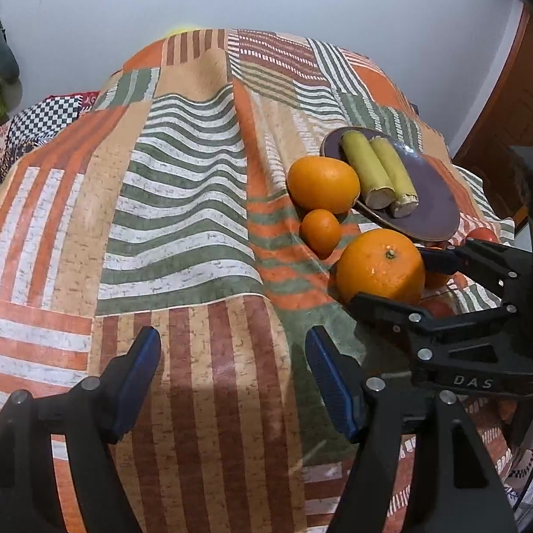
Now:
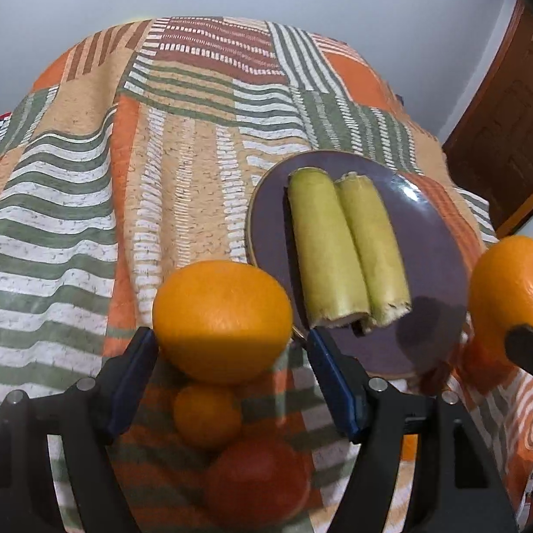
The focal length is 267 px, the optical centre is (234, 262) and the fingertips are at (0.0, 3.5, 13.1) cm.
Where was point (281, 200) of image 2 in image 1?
[337, 150]
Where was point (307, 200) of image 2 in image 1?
[355, 144]
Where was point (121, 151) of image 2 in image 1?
[244, 108]
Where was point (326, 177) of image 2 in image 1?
[364, 136]
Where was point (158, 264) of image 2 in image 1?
[282, 162]
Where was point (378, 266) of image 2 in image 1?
[398, 179]
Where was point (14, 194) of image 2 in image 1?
[163, 122]
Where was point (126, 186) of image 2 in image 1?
[254, 125]
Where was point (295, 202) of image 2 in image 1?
[347, 148]
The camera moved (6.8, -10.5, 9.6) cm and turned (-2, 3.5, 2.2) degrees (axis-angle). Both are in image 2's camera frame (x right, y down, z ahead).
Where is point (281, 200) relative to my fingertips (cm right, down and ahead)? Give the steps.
In image 1: (337, 150)
Lens distortion: too large to triangulate
Depth by eye ≈ 18.1 cm
Right of the camera = (x − centre x) × depth ÷ focal length = (281 − 234) × 18.1 ÷ 267 = 3.2 cm
Down from the camera = (y − centre y) × depth ÷ focal length = (200 − 262) × 18.1 ÷ 267 = -4.2 cm
From the fingertips = (right, down, depth) − fingertips = (3.2, -4.2, 18.1) − (0.0, 3.5, 13.1) = (3.2, -7.7, 5.0) cm
Between the fingers? no
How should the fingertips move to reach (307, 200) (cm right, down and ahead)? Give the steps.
In image 1: (355, 144)
Lens distortion: too large to triangulate
Depth by eye ≈ 15.9 cm
Right of the camera ≈ 4.6 cm
Down from the camera ≈ -3.8 cm
From the fingertips = (right, down, depth) − fingertips = (4.6, -3.8, 15.9) − (0.0, 3.5, 13.1) = (4.6, -7.3, 2.8) cm
Between the fingers? no
